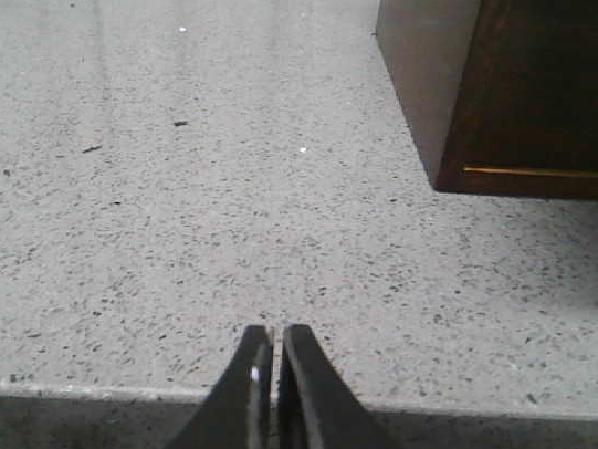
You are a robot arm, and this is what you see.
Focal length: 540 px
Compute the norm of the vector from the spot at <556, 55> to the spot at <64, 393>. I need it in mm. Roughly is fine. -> 223 millimeters
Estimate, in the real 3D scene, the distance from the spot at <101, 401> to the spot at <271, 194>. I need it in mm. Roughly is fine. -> 124 millimeters
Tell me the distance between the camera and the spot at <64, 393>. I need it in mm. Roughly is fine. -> 169 millimeters
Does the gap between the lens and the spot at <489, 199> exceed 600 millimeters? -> no
